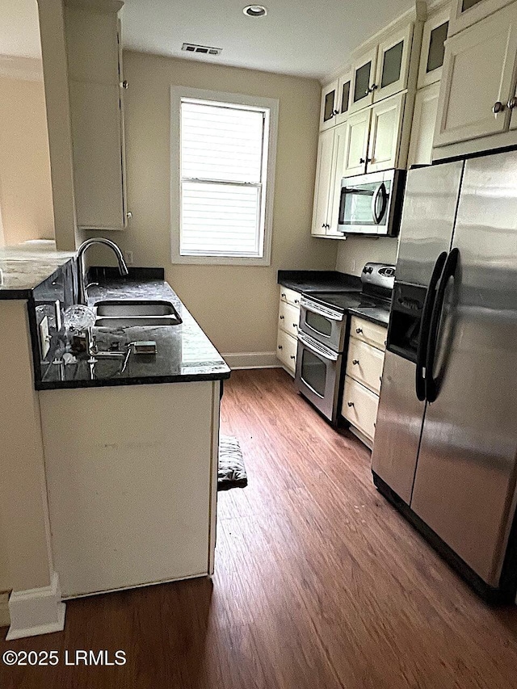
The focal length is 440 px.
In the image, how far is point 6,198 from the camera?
3768 mm

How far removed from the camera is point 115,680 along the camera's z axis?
4.47 ft

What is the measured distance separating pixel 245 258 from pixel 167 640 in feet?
10.7

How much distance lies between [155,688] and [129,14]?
352cm

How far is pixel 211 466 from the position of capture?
1.63m

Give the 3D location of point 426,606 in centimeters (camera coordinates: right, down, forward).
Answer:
(66, 103, 171)

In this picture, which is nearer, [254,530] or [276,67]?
[254,530]

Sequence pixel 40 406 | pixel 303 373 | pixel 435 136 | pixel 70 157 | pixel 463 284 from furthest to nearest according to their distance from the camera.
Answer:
pixel 303 373, pixel 70 157, pixel 435 136, pixel 463 284, pixel 40 406

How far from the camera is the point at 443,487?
190 centimetres

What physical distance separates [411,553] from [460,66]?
7.14 feet

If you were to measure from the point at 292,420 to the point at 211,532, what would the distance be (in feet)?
5.55

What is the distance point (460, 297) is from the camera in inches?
69.3

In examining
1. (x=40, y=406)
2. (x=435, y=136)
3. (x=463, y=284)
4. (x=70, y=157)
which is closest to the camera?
(x=40, y=406)

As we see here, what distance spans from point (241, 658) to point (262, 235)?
3.43 m

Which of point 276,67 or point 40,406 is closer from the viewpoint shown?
point 40,406

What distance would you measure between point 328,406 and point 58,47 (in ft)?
8.97

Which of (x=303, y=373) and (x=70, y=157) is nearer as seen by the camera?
(x=70, y=157)

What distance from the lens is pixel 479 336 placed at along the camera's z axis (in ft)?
5.46

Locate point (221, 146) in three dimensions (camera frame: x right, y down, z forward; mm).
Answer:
(-332, -1789, 3934)

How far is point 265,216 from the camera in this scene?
13.5 ft

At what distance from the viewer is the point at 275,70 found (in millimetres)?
3744

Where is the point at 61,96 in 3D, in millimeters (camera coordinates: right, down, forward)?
(-1086, -1369, 2402)

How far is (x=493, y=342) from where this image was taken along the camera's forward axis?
1603 mm
